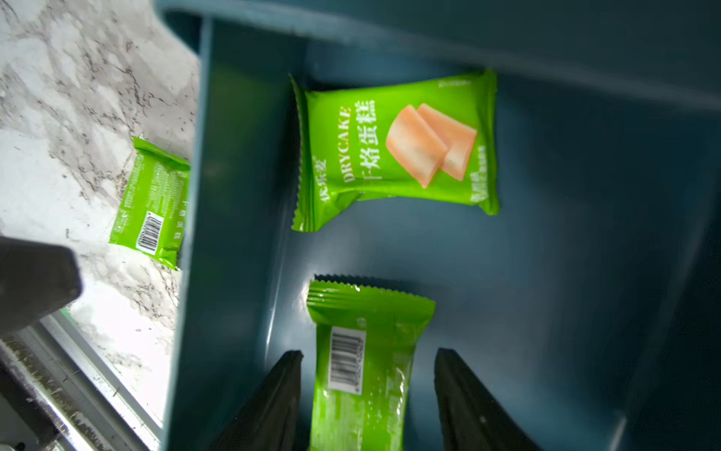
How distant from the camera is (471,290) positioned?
111 millimetres

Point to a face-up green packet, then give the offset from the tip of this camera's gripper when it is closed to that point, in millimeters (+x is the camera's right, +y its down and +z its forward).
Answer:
[398, 144], offset (13, -78, -3)

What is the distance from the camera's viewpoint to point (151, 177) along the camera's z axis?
17.7 centimetres

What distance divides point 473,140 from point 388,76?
0.042 meters

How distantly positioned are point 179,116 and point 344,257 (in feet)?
0.581

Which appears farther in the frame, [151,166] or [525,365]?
[151,166]

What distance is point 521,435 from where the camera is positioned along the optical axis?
2.39 inches

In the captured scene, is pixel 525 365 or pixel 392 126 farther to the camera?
pixel 525 365

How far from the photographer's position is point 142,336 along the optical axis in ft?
0.653

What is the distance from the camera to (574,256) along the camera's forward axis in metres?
0.106

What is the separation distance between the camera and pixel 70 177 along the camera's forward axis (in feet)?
0.640

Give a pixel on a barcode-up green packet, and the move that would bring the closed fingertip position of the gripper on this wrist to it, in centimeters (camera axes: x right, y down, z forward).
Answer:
(362, 363), offset (0.0, 0.3, 1.0)

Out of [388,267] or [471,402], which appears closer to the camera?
[471,402]

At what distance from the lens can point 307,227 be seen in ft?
0.316

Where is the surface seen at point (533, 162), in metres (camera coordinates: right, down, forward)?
(0.071, -0.024, 0.104)

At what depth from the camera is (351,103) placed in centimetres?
9.2

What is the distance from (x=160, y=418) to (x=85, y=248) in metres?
0.139

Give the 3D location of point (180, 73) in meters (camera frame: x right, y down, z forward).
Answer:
(-0.137, -0.106, 0.190)

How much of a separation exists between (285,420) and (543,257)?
117 mm
